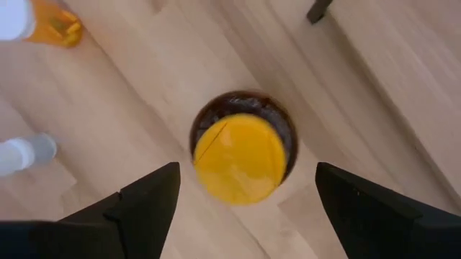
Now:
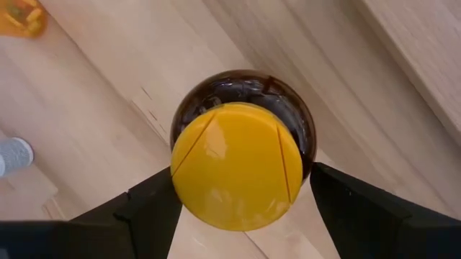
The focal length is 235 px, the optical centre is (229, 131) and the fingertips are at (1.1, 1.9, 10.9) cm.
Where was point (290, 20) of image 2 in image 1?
[289, 44]
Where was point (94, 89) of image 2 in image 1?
[119, 94]
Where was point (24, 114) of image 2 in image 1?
[52, 112]
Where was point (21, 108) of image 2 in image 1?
[50, 106]
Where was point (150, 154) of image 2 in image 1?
[163, 153]
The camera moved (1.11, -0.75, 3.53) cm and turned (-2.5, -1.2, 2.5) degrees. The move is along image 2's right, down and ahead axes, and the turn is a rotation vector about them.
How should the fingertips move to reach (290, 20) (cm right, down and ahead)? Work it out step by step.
In image 1: (289, 44)
Lens distortion: small
Without the rotation = (289, 44) rotated by (2.5, 1.2, -2.5) degrees = (291, 29)
Disparity in y = 29 - 20 = 9 px, too small to triangulate
Depth by eye ≈ 19.0 cm
Right of the camera = (x - centre x) × depth / focal length = (290 - 229) × 19.0 / 235 = 4.9 cm
Down from the camera = (y - centre y) × depth / focal length = (20 - 131) × 19.0 / 235 = -9.0 cm
From the fingertips = (right, down, depth) - fingertips = (4.9, -9.0, 19.0) - (1.1, 1.9, 10.9) = (3.8, -10.9, 8.1) cm
Between the fingers? no
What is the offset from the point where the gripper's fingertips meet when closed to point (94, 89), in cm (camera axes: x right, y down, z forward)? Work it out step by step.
In image 1: (119, 94)
Lens distortion: small
Without the rotation = (119, 94) rotated by (2.5, 1.2, -2.5) degrees = (122, 89)
Disparity in x = 122 - 94 = 28 px
Pixels from centre = 122 - 229 = -107 px
Depth = (focal length × move right - pixels from centre × move ahead) / disparity = (235 × 1.11 - (-107) × 3.53) / 28 = (260.85 - (-377.71)) / 28 = 638.56 / 28 = 22.8 cm
Right of the camera = (x - centre x) × depth / focal length = (94 - 229) × 22.8 / 235 = -13.1 cm
Down from the camera = (y - centre y) × depth / focal length = (89 - 131) × 22.8 / 235 = -4.1 cm
From the fingertips = (right, down, depth) - fingertips = (-13.1, -4.1, 22.8) - (1.1, 1.9, 10.9) = (-14.2, -6.0, 11.9) cm
Between the fingers? no
